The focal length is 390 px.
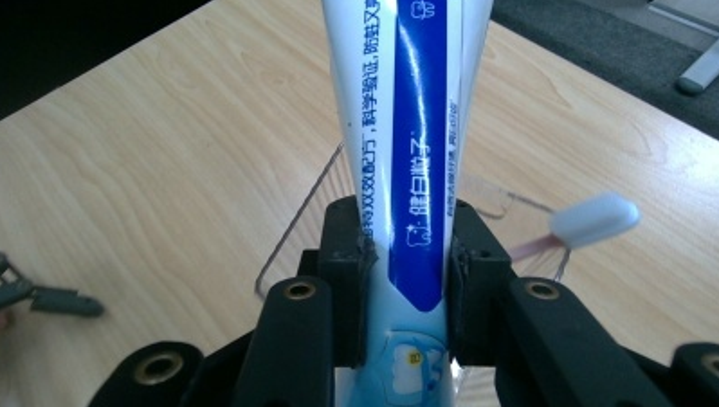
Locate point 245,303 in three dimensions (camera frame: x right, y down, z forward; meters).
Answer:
(-0.079, 0.070, 0.273)

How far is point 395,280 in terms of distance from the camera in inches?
3.14

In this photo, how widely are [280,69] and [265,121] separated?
0.066 m

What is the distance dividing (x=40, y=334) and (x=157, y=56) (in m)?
0.281

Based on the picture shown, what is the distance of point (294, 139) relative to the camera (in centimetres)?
33.9

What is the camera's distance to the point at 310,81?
37.1cm

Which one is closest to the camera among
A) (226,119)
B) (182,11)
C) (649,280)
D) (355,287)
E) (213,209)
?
(355,287)

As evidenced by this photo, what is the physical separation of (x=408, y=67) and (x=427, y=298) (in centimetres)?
4.6

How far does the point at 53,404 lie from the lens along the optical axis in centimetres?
25.4

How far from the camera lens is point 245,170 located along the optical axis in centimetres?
32.8

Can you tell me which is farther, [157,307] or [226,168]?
[226,168]

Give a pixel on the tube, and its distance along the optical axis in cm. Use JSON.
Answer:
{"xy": [413, 125], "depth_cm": 7.8}

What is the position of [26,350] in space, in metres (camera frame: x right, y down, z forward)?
(-0.232, 0.102, 0.272)

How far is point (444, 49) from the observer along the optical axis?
0.077 metres

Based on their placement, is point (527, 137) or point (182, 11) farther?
point (182, 11)

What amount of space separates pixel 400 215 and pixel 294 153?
0.867ft

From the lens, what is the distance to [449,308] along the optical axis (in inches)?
3.19

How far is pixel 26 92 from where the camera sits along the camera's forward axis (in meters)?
0.529
